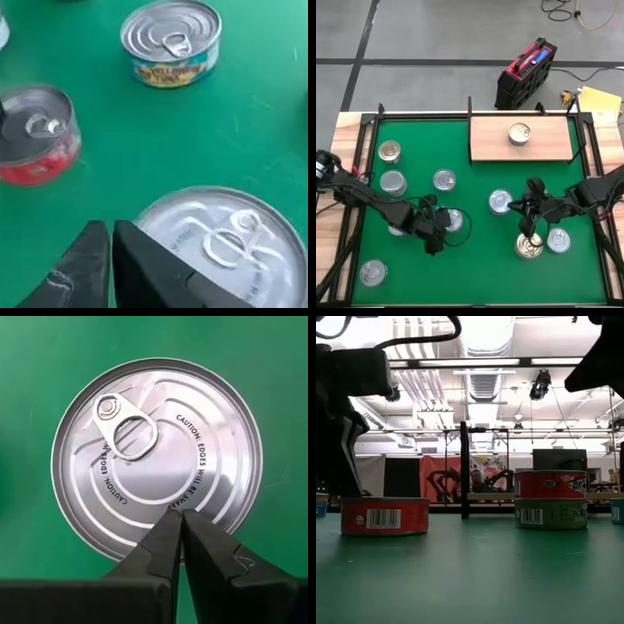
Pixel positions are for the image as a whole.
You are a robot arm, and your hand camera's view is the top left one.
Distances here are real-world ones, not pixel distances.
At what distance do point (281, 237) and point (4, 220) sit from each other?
19.9 centimetres

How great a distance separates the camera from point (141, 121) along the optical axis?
1.127ft

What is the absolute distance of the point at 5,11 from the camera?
474 millimetres

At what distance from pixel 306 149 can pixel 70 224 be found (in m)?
0.179

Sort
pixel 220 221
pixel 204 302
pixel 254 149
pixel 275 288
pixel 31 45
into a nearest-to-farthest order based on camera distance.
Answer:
1. pixel 204 302
2. pixel 275 288
3. pixel 220 221
4. pixel 254 149
5. pixel 31 45

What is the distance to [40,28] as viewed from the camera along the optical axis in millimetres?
443

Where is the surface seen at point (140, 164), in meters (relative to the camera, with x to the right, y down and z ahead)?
(-0.012, 0.008, 0.317)

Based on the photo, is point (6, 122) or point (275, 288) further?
point (6, 122)

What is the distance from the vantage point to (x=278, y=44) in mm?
383

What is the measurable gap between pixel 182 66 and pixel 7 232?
0.643ft

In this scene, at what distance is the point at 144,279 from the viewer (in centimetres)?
7.5

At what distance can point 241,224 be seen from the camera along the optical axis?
0.689 feet

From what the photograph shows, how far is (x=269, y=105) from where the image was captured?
1.120 feet

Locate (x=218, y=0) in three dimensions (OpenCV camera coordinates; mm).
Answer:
(62, -157, 434)

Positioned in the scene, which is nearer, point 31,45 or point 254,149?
point 254,149

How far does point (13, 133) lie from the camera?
12.17 inches

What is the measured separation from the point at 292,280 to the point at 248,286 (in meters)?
0.019
